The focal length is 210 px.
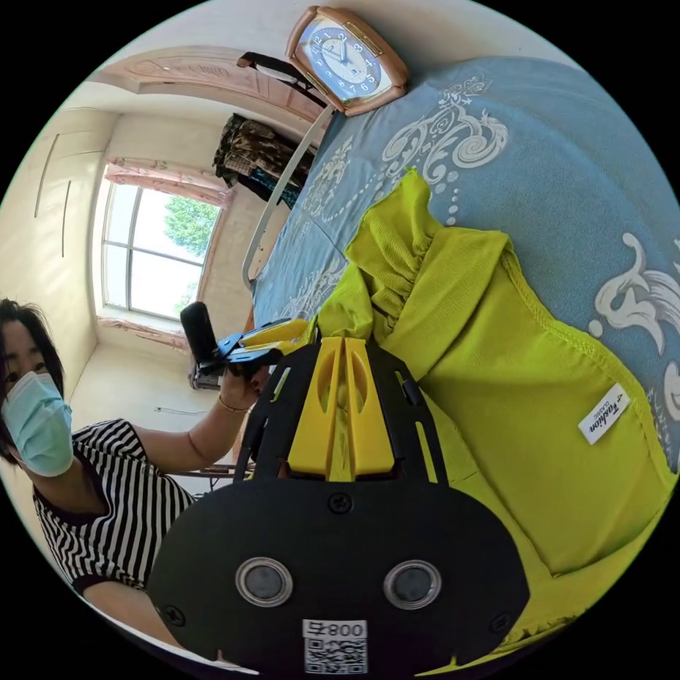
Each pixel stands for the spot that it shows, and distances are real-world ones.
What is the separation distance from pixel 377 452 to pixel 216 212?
10.396 ft

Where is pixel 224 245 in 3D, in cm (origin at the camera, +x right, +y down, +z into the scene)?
(-158.7, -130.6, 239.6)

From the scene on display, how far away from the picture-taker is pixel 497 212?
12.2cm

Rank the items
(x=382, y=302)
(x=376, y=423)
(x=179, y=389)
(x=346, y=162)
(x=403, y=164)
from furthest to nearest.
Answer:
(x=179, y=389) > (x=346, y=162) > (x=403, y=164) > (x=382, y=302) > (x=376, y=423)

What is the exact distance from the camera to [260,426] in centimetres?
6.9

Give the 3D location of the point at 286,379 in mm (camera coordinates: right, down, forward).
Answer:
(-24, 18, 88)

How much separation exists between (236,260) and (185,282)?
105.7 cm

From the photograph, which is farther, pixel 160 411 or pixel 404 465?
pixel 160 411

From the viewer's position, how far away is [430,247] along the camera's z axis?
5.58 inches

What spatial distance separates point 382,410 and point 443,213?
19.7cm

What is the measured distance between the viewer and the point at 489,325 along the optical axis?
114 mm

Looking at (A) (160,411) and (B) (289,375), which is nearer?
(B) (289,375)

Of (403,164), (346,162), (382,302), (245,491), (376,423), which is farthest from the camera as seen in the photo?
(346,162)

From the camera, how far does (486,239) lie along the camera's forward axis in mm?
112

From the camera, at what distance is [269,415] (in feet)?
0.237

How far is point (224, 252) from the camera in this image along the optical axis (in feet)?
8.116

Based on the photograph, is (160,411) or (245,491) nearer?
(245,491)

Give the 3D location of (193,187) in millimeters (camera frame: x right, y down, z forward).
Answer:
(-1756, -1839, 1677)

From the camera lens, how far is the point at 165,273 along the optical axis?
8.158 ft

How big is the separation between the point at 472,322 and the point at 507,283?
3.8cm

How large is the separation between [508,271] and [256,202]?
9.366 ft

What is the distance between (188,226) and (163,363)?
251.2cm

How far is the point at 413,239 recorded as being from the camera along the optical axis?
148 millimetres
